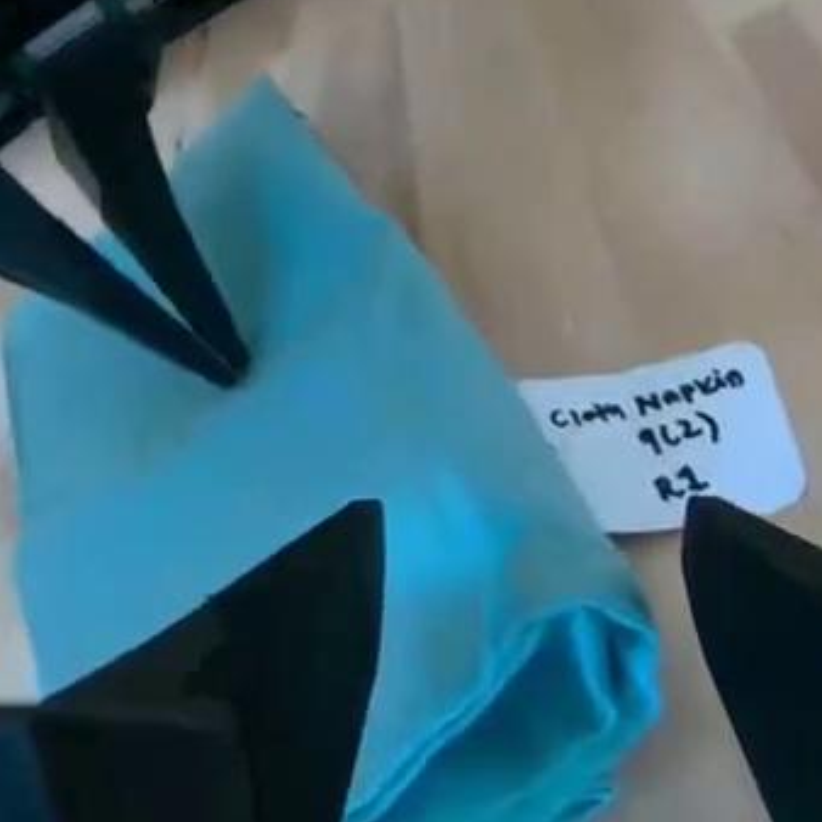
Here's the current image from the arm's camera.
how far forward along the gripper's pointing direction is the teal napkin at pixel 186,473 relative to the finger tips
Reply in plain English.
The forward offset of the teal napkin at pixel 186,473 from the gripper's fingertips along the gripper's pointing direction is 3.0 in.

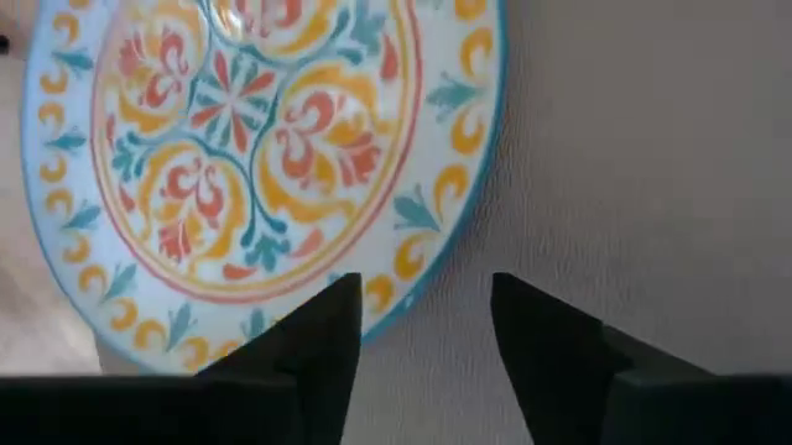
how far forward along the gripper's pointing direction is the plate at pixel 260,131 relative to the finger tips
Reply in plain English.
The forward offset of the plate at pixel 260,131 from the gripper's fingertips along the gripper's pointing direction is 2.0 in.

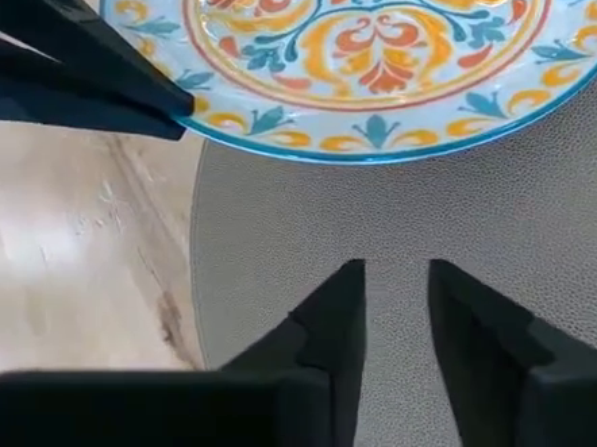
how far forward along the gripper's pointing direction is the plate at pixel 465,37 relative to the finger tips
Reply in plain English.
The forward offset of the plate at pixel 465,37 from the gripper's fingertips along the gripper's pointing direction is 2.8 in.

